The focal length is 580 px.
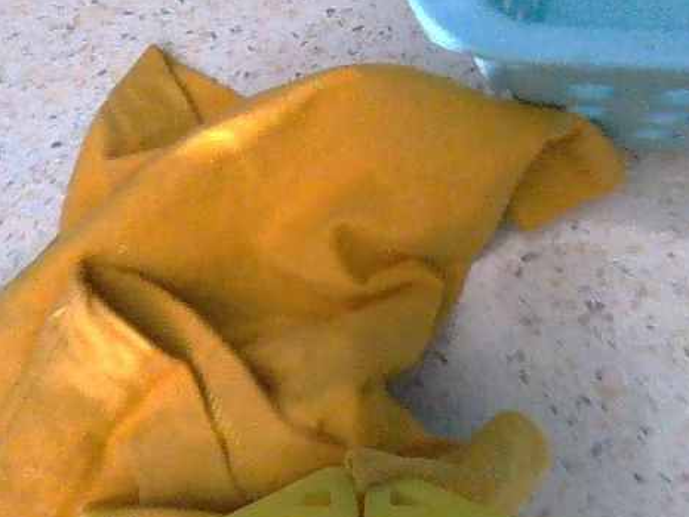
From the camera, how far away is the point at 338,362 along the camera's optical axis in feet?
0.45

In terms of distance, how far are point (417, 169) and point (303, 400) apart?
0.06 metres

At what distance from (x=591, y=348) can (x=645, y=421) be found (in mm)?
22

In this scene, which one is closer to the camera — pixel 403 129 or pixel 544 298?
pixel 403 129

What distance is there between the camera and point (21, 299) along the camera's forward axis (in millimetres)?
156

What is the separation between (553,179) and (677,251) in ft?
0.12

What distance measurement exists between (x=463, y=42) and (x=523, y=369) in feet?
0.33

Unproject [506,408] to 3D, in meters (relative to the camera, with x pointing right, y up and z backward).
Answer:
(0.043, -0.040, -0.153)

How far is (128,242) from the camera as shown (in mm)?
147

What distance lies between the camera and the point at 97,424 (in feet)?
0.47

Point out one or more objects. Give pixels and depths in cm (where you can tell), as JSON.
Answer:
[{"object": "inside-out t-shirt", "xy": [279, 234], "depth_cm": 14.6}, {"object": "basket", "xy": [649, 27]}]

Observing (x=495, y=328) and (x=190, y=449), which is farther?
(x=495, y=328)

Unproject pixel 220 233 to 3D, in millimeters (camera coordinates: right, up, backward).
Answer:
(-31, 6, -148)

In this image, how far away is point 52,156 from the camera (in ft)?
0.68

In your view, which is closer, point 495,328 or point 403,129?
point 403,129

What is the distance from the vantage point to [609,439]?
5.68 inches

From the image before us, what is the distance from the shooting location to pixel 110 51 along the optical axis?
7.93 inches

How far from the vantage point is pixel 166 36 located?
0.637ft
